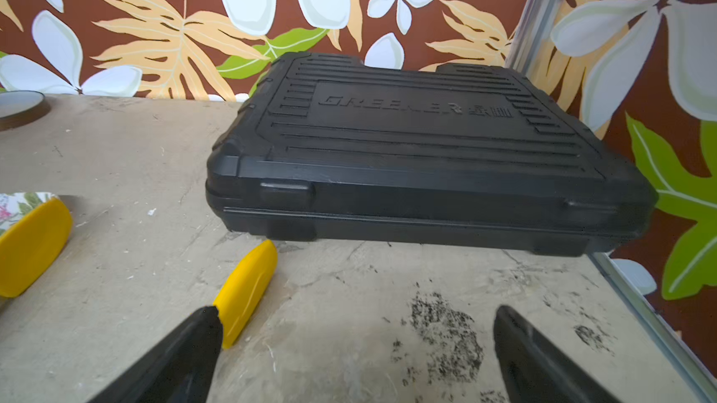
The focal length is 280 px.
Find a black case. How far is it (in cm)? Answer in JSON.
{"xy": [446, 156], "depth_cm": 23.4}
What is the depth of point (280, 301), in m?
0.210
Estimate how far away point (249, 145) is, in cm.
22.2
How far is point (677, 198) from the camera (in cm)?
26.1
